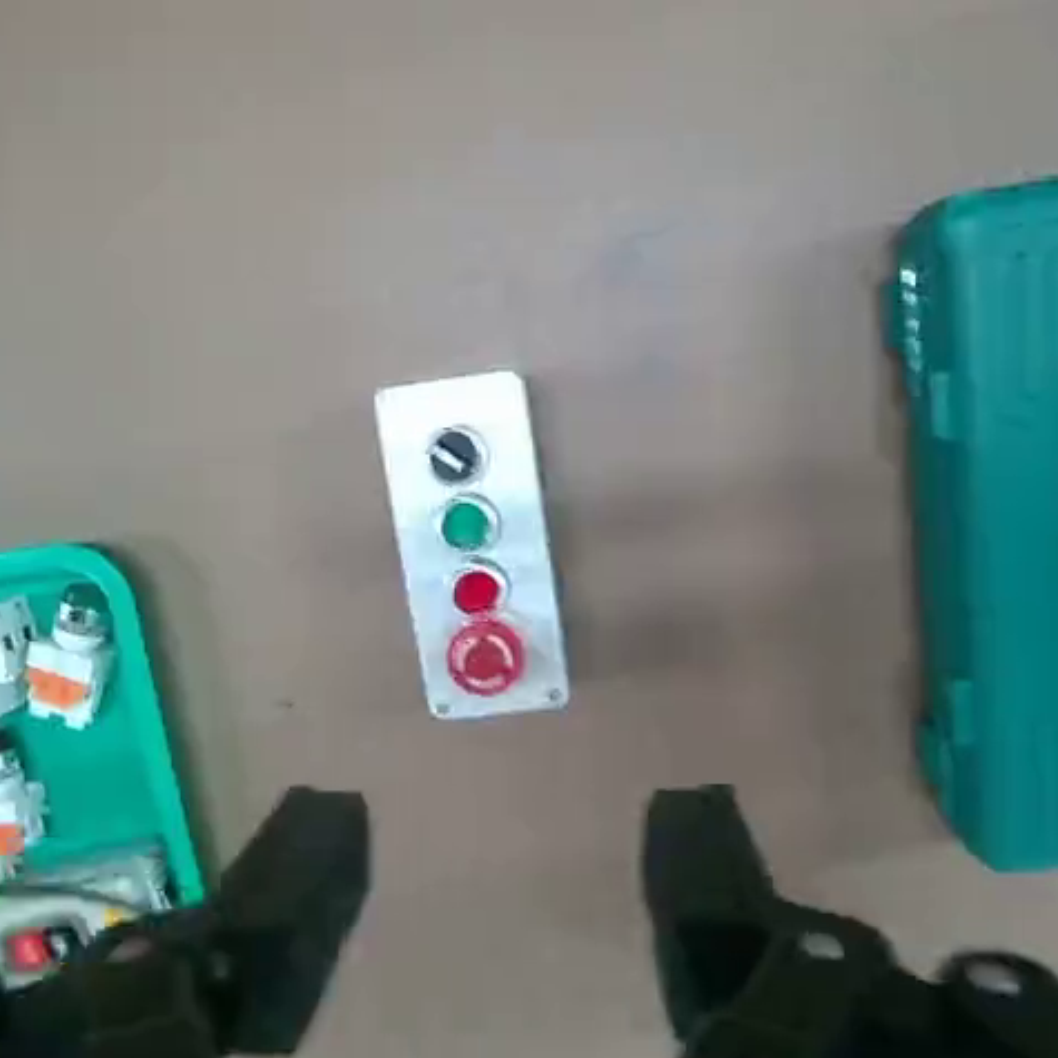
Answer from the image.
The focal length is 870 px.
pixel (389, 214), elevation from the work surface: 0.000 m
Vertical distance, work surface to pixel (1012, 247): 0.072 m
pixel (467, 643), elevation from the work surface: 0.088 m
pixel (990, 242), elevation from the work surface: 0.071 m
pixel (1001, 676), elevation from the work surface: 0.073 m
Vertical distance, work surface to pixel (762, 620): 0.000 m
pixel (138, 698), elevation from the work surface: 0.026 m
